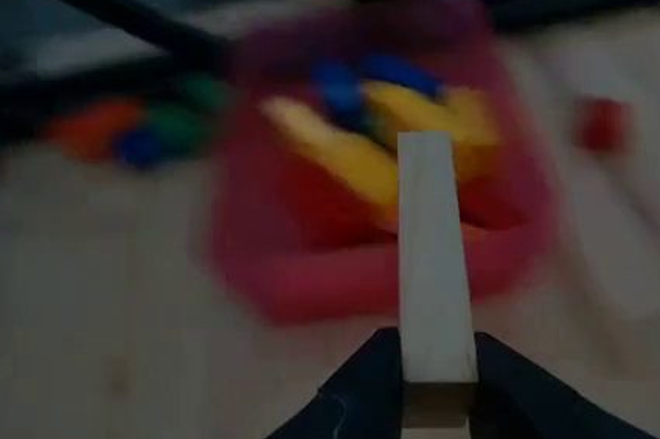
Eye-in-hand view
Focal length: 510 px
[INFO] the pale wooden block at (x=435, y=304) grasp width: 0.013 m.
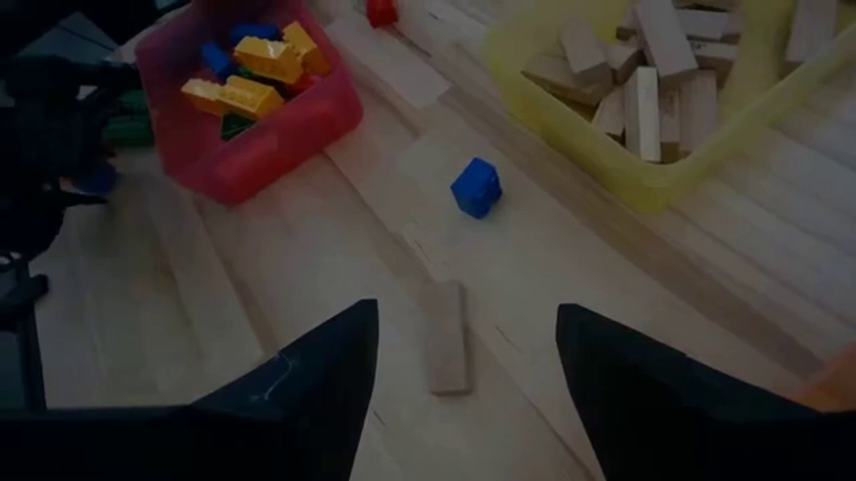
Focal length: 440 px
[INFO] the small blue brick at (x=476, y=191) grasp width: 0.034 m.
